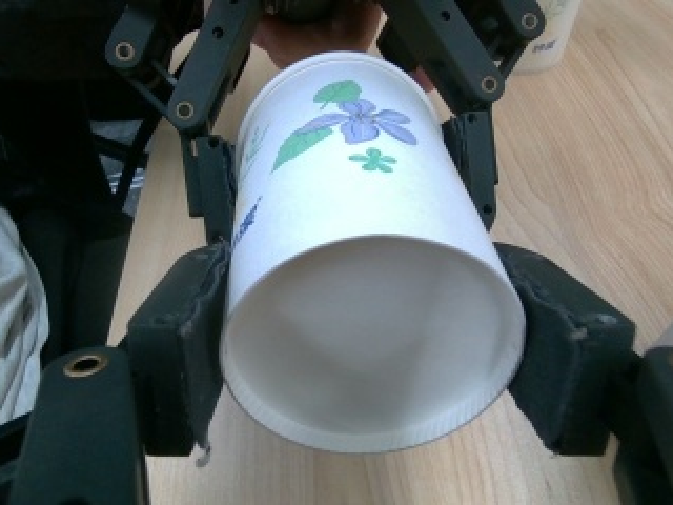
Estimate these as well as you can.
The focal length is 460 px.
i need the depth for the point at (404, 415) The camera is 3.2 inches from the point at (404, 415).
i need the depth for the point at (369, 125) The camera is 3.4 inches from the point at (369, 125).
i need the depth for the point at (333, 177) The camera is 3.0 inches from the point at (333, 177).
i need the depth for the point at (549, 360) The camera is 2.9 inches from the point at (549, 360).
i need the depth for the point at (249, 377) The camera is 3.0 inches from the point at (249, 377).
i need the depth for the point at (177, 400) The camera is 2.7 inches from the point at (177, 400).
